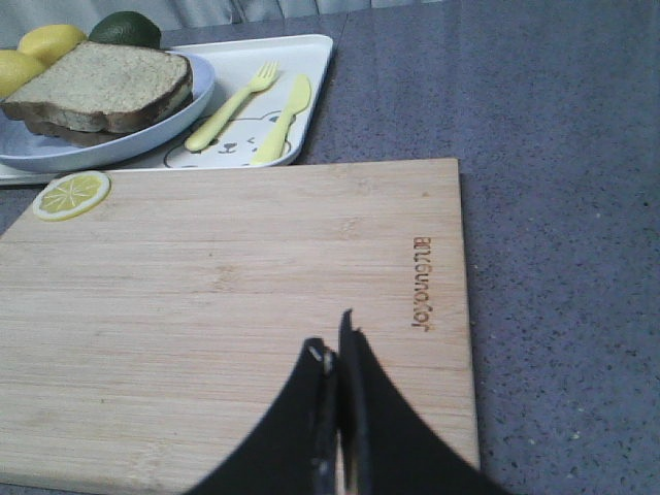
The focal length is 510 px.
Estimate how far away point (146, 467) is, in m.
0.228
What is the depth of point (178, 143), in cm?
46.7
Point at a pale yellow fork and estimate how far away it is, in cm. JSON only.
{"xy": [264, 77], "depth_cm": 53.3}
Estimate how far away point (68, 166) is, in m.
0.417
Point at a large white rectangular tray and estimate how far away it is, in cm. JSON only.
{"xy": [303, 54], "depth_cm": 57.7}
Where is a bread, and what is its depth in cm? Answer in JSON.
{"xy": [104, 88], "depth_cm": 43.7}
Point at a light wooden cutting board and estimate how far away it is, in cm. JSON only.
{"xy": [159, 311], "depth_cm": 29.6}
